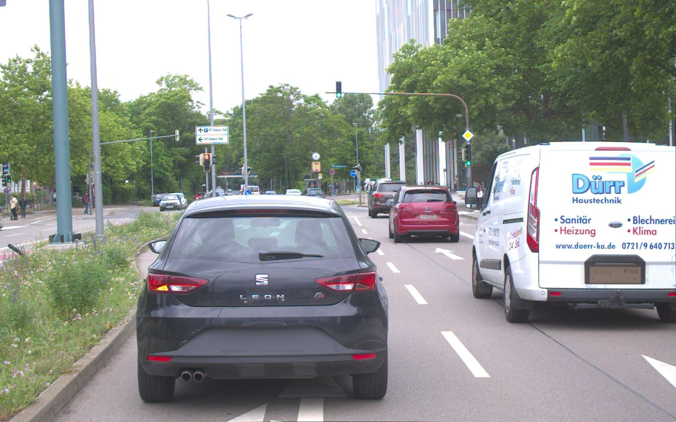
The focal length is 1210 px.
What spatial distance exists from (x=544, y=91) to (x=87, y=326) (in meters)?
57.7

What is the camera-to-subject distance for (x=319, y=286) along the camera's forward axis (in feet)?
24.2

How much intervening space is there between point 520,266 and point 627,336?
143 cm

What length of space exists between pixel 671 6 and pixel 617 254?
28509mm

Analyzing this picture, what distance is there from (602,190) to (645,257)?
0.79m

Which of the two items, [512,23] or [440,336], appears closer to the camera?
[440,336]

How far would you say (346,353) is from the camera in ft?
24.0

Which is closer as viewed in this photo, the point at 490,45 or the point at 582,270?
the point at 582,270

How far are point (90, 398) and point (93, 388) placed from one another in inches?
18.5

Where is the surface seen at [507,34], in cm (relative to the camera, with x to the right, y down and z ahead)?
(899, -899, 6321)

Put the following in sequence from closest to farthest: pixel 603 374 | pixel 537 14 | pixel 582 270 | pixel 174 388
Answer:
pixel 174 388, pixel 603 374, pixel 582 270, pixel 537 14

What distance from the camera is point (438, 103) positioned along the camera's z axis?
64033mm

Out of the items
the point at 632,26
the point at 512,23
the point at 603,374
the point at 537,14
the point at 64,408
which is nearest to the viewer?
the point at 64,408

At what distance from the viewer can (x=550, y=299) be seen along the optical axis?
1209cm

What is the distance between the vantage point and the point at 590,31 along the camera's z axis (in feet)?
121

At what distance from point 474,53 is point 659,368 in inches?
2090

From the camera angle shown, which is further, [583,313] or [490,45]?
[490,45]

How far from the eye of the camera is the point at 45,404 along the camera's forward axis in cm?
788

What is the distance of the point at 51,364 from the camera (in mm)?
9199

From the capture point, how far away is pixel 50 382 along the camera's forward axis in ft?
27.4

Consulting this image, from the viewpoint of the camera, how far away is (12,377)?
8991 mm

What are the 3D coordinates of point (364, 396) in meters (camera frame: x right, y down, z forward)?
(0.20, 1.26, 8.06)

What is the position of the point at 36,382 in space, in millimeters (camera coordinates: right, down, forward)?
(-1929, 1125, 7772)
